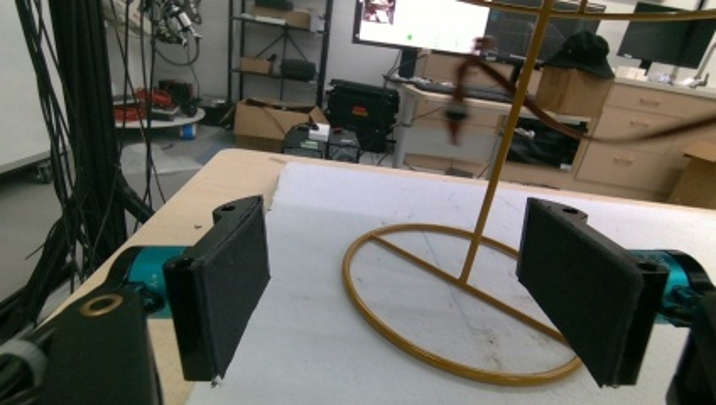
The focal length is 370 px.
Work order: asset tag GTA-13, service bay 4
**The point at (211,58) or the point at (497,169): which one is nearer the camera?**
The point at (497,169)

**What is the depth value of the point at (318,37)? Roughly is fine.**
3.10 m

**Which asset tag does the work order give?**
GTA-13

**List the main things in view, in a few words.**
Gripper fingers, gold-coloured stand, table, monitors, cardboard box, shelves, cables, black hat

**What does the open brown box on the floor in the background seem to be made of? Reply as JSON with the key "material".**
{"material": "cardboard"}

**Out of the point at (630,49) and the point at (417,199), which one is the farther away?**
The point at (630,49)

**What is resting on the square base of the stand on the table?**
The stand's base is round, not square: it's a ring with a bar across it, and nothing appears to be resting on it.

**For this photo, is the point at (499,203) or the point at (512,245) closer to the camera?**
The point at (512,245)

